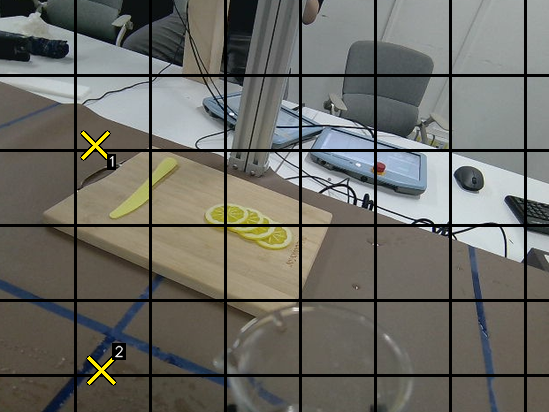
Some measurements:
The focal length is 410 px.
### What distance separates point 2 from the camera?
37.7 cm

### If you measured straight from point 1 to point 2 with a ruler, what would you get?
43.2 cm

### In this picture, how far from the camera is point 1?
69.4 cm

